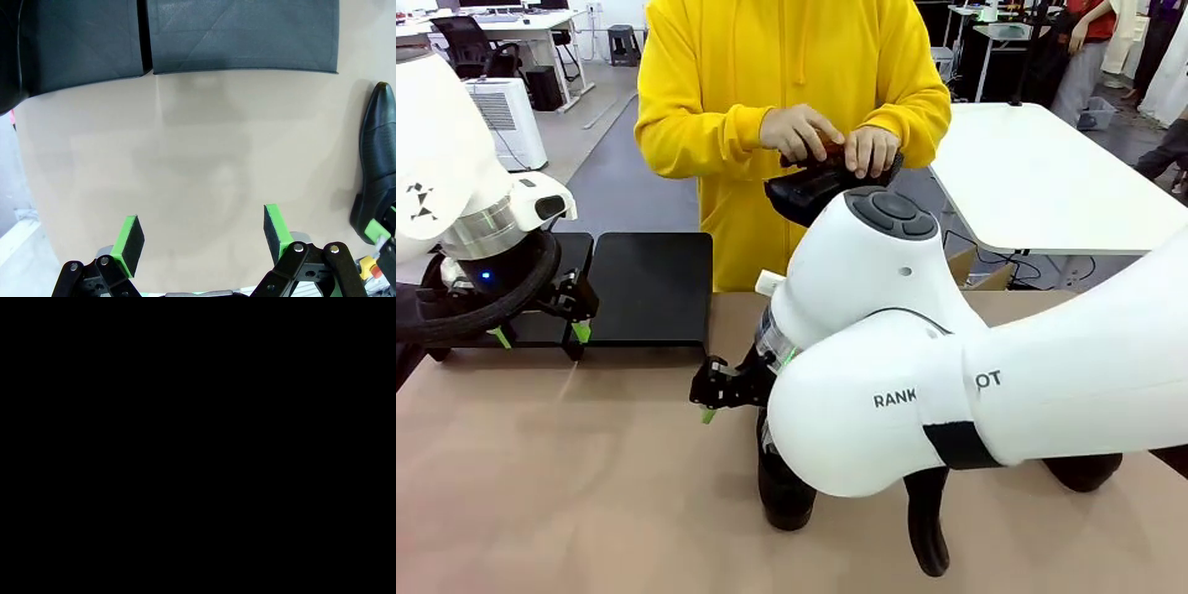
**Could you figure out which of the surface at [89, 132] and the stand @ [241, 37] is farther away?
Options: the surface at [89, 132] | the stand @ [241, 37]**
the surface at [89, 132]

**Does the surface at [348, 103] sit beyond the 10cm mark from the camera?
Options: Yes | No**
Yes

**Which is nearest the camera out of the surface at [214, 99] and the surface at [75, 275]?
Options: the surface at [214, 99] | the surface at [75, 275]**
the surface at [75, 275]

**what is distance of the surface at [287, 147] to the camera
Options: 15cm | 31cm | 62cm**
31cm

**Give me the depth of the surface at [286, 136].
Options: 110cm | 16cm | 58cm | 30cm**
30cm

